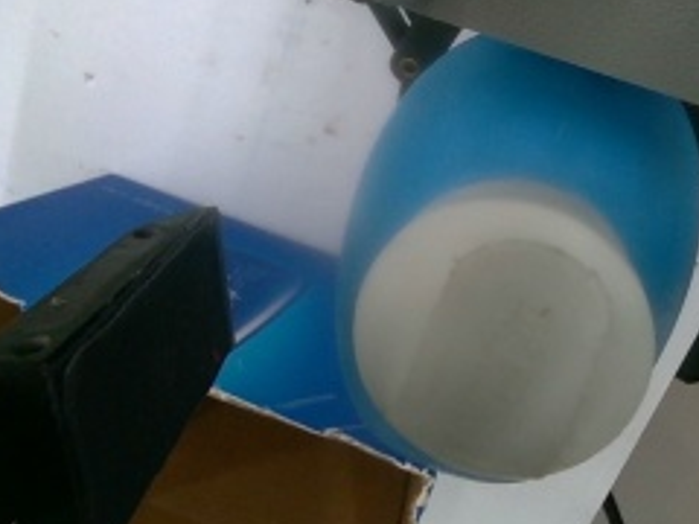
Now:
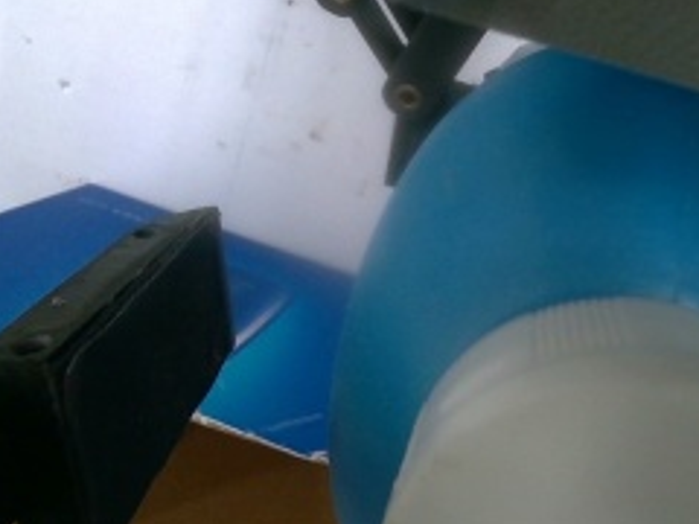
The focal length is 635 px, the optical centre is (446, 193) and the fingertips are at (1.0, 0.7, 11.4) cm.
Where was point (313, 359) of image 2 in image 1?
[326, 342]
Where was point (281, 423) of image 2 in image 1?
[296, 401]
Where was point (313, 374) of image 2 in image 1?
[326, 356]
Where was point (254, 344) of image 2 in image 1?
[271, 326]
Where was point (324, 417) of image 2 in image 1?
[336, 398]
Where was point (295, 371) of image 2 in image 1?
[310, 353]
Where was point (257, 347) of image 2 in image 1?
[274, 329]
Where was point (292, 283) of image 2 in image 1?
[305, 272]
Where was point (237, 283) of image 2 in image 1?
[251, 273]
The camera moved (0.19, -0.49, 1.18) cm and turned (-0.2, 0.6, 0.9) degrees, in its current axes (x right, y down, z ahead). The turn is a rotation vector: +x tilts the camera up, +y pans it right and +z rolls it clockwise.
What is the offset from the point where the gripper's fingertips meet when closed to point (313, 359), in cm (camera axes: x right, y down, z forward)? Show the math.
Match in image 1: (326, 342)
Lens distortion: small
Without the rotation = (326, 342) rotated by (0.2, -0.6, -0.9) degrees = (322, 342)
Disparity in y = 342 − 359 = -17 px
Pixels from centre = 342 − 193 = 149 px
Depth = (focal length × move down − pixels from centre × move ahead) ÷ disparity = (635 × (-0.49) − 149 × 1.18) ÷ (-17) = (-311.15 − 175.82) ÷ (-17) = -486.97 ÷ (-17) = 28.6 cm
Right of the camera = (x − centre x) × depth ÷ focal length = (313 − 446) × 28.6 ÷ 635 = -6.0 cm
Down from the camera = (y − centre y) × depth ÷ focal length = (359 − 193) × 28.6 ÷ 635 = 7.5 cm
From the fingertips = (right, down, depth) − fingertips = (-6.0, 7.5, 28.6) − (1.0, 0.7, 11.4) = (-7.0, 6.8, 17.2) cm
Between the fingers? no
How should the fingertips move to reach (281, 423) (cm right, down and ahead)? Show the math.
Match in image 1: (296, 401)
Lens distortion: small
Without the rotation = (296, 401) rotated by (0.2, -0.6, -0.9) degrees = (292, 401)
Disparity in y = 401 − 423 = -22 px
Pixels from centre = 401 − 193 = 208 px
Depth = (focal length × move down − pixels from centre × move ahead) ÷ disparity = (635 × (-0.49) − 208 × 1.18) ÷ (-22) = (-311.15 − 245.44) ÷ (-22) = -556.59 ÷ (-22) = 25.3 cm
Right of the camera = (x − centre x) × depth ÷ focal length = (281 − 446) × 25.3 ÷ 635 = -6.6 cm
Down from the camera = (y − centre y) × depth ÷ focal length = (423 − 193) × 25.3 ÷ 635 = 9.2 cm
From the fingertips = (right, down, depth) − fingertips = (-6.6, 9.2, 25.3) − (1.0, 0.7, 11.4) = (-7.6, 8.5, 13.9) cm
Between the fingers? no
